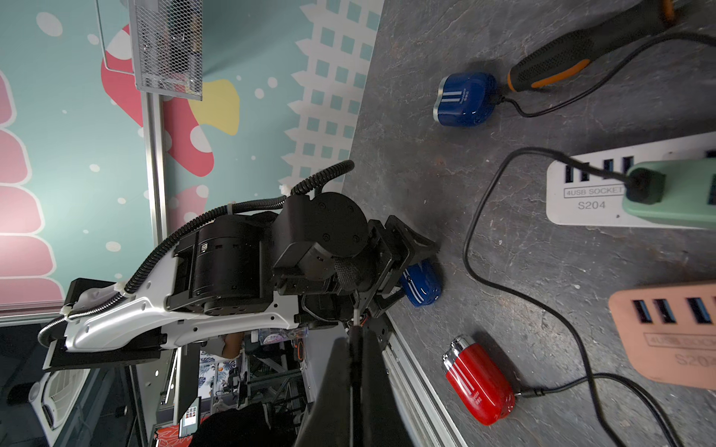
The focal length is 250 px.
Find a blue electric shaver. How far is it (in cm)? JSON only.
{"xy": [423, 284], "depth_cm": 32.6}
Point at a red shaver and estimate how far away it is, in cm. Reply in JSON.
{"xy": [480, 383], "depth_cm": 24.7}
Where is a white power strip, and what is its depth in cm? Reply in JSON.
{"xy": [581, 193], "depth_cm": 18.2}
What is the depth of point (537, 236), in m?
0.235
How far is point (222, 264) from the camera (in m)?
0.210
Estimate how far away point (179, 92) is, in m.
0.400
